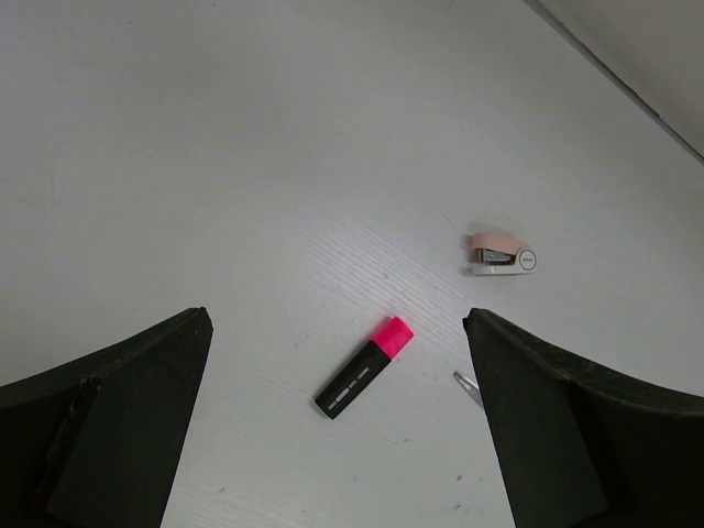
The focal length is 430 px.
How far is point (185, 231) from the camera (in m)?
0.35
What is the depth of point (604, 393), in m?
0.07
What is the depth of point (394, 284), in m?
0.40
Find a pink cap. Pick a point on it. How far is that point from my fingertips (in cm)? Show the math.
Where the fingertips would meet: at (338, 317), depth ≈ 14.9 cm
Pink cap: at (394, 334), depth ≈ 38.5 cm
Forward = object depth − fingertip depth = 38.5 − 14.9 = 23.6 cm
Right of the fingertips ≈ 4.1 cm
Down from the fingertips ≈ 4.2 cm
Total distance = √(forward² + right² + down²) = √(23.6² + 4.1² + 4.2²) = 24.3 cm
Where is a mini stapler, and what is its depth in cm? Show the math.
Location: (499, 253)
Opposite edges: (473, 254), (535, 254)
Size in pixels = 535 − 473 = 62 px
Real size ≈ 6.0 cm
Distance from the camera = focal length × real size / size in pixels = 430 × 6.0 / 62 = 41.6 cm
